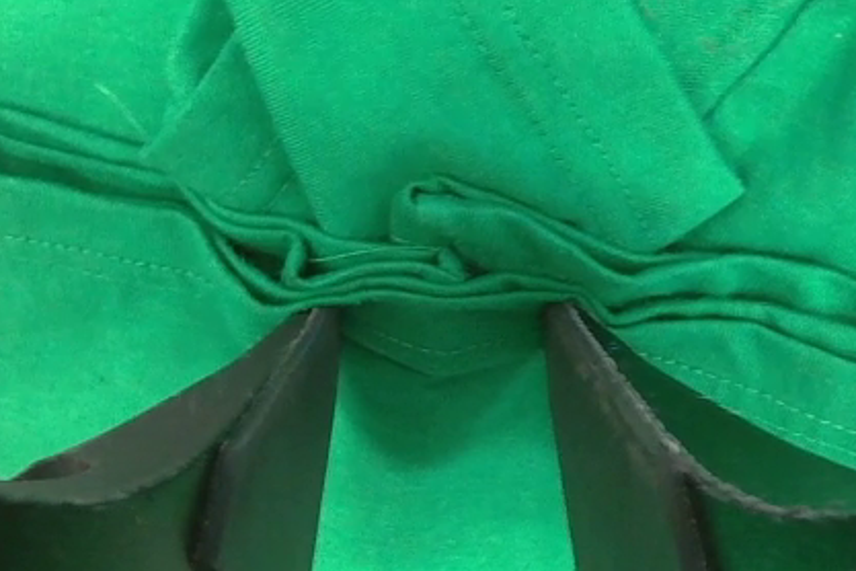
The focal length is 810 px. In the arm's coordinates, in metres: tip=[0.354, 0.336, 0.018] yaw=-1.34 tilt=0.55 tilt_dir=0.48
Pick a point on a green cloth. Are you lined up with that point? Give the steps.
Green cloth: pixel (446, 25)
Where the gripper would land: (439, 319)
Error right in the image ~ 0.002 m
Error up in the image ~ 0.054 m
Image right, in the arm's axes = (cos(yaw), sin(yaw)) = (cos(-1.34), sin(-1.34)) = (0.229, -0.973)
Image up, in the arm's axes = (-sin(yaw), cos(yaw)) = (0.973, 0.229)
Move = error right * image right + error up * image up = 0.002 * (0.229, -0.973) + 0.054 * (0.973, 0.229) = (0.053, 0.010) m
New position = tip + move = (0.354, 0.336) + (0.053, 0.010) = (0.407, 0.346) m
Length of the move = sqrt(0.053**2 + 0.010**2) = 0.054 m
Lined up (within 0.02 m)? 0.054 >= 0.02, so no
